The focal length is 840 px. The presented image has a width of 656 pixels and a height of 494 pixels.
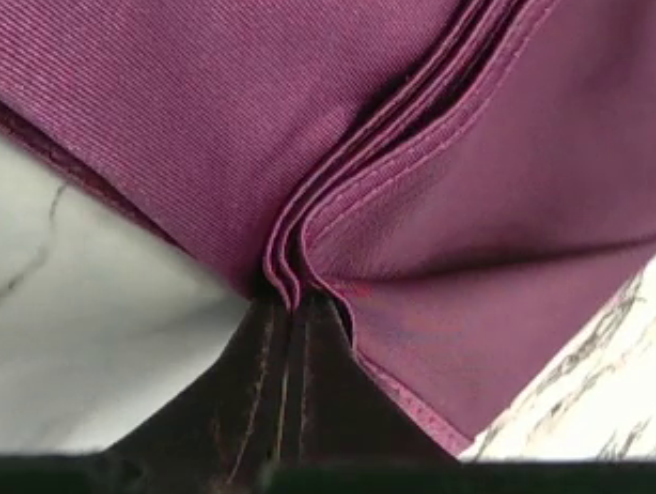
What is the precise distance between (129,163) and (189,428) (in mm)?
46

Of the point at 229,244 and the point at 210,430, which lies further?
the point at 229,244

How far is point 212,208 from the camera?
0.132 metres

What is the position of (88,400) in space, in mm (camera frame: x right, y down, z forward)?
(-40, 25, 140)

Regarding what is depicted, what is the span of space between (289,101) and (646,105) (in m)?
0.095

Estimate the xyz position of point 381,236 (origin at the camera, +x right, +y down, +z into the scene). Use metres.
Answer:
(0.010, -0.002, 0.156)

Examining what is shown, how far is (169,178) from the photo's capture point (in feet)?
0.410

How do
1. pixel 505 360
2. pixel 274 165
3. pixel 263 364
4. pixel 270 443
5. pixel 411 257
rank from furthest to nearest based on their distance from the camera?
pixel 505 360 > pixel 411 257 > pixel 274 165 > pixel 263 364 > pixel 270 443

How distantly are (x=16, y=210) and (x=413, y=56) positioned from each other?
0.069 metres

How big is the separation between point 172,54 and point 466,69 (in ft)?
0.192

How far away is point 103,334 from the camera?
0.443 feet

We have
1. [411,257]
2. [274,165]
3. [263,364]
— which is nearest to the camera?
[263,364]

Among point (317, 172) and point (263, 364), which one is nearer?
point (263, 364)

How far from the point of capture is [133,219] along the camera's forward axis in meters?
0.127

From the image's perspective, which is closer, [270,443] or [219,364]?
[270,443]

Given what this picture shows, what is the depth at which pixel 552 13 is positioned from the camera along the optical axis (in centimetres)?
15.6

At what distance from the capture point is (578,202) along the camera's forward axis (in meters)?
0.189

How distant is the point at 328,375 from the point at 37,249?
48 mm

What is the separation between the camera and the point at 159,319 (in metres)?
0.140

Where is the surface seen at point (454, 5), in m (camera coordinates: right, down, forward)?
(0.022, -0.042, 0.142)

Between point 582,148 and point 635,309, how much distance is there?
0.256ft

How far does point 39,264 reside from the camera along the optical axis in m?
0.122

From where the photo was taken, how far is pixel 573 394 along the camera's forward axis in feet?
0.795
